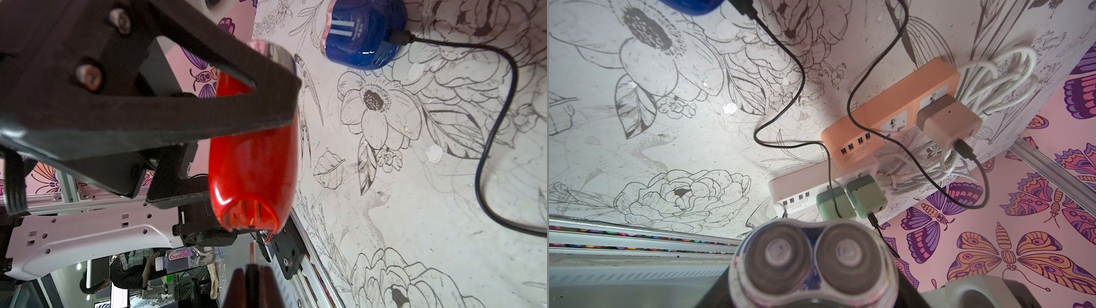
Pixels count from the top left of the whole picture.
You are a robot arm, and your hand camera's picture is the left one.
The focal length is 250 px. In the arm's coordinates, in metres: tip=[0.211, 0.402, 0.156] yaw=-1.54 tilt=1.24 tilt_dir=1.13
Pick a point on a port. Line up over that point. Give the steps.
Port: pixel (248, 216)
Where the gripper would land: (490, 231)
Offset right in the image ~ 0.006 m (measured parallel to the ground, though from here the point appears left of the landing spot)
Offset up in the image ~ 0.026 m
Image right, in the arm's axes = (cos(yaw), sin(yaw)) = (cos(-1.54), sin(-1.54)) = (0.031, -1.000)
Image up, in the arm's axes = (-sin(yaw), cos(yaw)) = (1.000, 0.031)
Move = offset right * image right + offset up * image up = 0.006 * (0.031, -1.000) + 0.026 * (1.000, 0.031) = (0.026, -0.005) m
Target = tip + move = (0.211, 0.402) + (0.026, -0.005) = (0.237, 0.397) m
Distance to move = sqrt(0.026**2 + (-0.005)**2) = 0.026 m
Lined up before moving (within 0.02 m)? 0.026 >= 0.02, so no
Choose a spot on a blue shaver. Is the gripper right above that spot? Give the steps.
Blue shaver: pixel (365, 29)
Where the gripper would land: (490, 231)
Offset right in the image ~ -0.063 m
Offset up in the image ~ 0.127 m
Image right, in the arm's axes = (cos(yaw), sin(yaw)) = (cos(-1.54), sin(-1.54)) = (0.031, -1.000)
Image up, in the arm's axes = (-sin(yaw), cos(yaw)) = (1.000, 0.031)
Move = offset right * image right + offset up * image up = -0.063 * (0.031, -1.000) + 0.127 * (1.000, 0.031) = (0.125, 0.067) m
Target = tip + move = (0.211, 0.402) + (0.125, 0.067) = (0.336, 0.469) m
Distance to move = sqrt(0.125**2 + 0.067**2) = 0.142 m
Lined up (within 0.02 m)? 0.142 >= 0.02, so no
